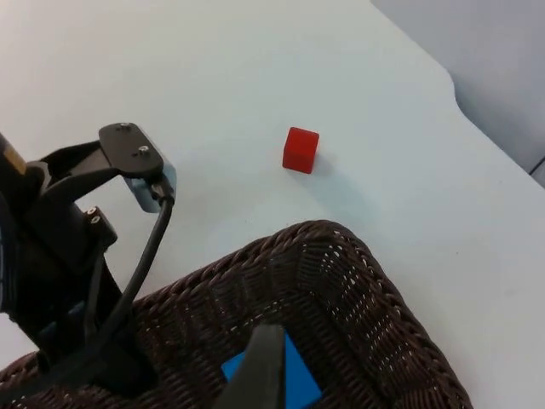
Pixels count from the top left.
- distance camera to the red block at (300,150): 0.471 m
- the blue block at (293,375) range from camera: 0.342 m
- point (88,68) to the red block at (300,150) straight line: 0.242 m
- spatial distance the blue block at (293,375) to point (367,153): 0.251 m
- point (153,394) depth: 0.385 m
- depth to point (462,273): 0.459 m
- point (367,153)/point (327,308) closer to camera: point (327,308)
- Euclidean point (327,308)–point (418,357): 0.090 m
